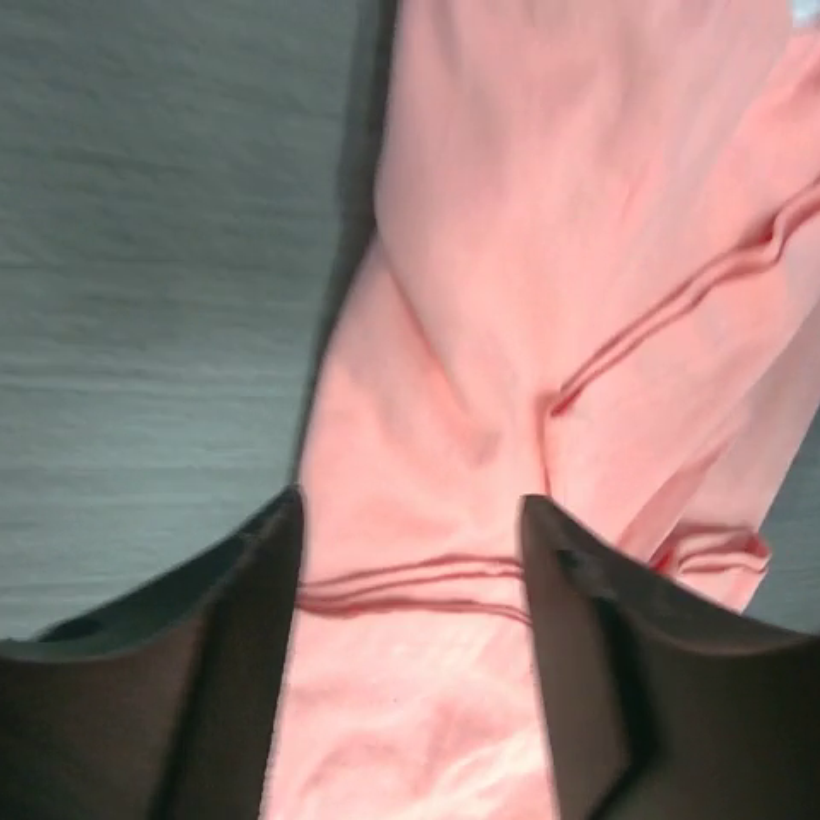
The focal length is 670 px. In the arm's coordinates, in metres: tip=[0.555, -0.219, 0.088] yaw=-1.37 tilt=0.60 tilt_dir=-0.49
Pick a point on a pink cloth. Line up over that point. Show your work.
Pink cloth: at (644, 204)
Spot straight below the gripper: (333, 394)
Offset right in the picture ≈ 0.103 m
Offset up in the picture ≈ 0.051 m
Picture right, in the arm's axes = (cos(yaw), sin(yaw)) = (cos(-1.37), sin(-1.37)) = (0.199, -0.980)
Picture up, in the arm's axes = (-sin(yaw), cos(yaw)) = (0.980, 0.199)
Move = offset right × picture right + offset up × picture up = 0.103 × (0.199, -0.980) + 0.051 × (0.980, 0.199) = (0.070, -0.091) m
Target = tip + move = (0.555, -0.219) + (0.070, -0.091) = (0.625, -0.310) m
Length of the move = √(0.070² + (-0.091)²) = 0.115 m
Lined up already (within 0.02 m)? 0.115 ≥ 0.02, so no
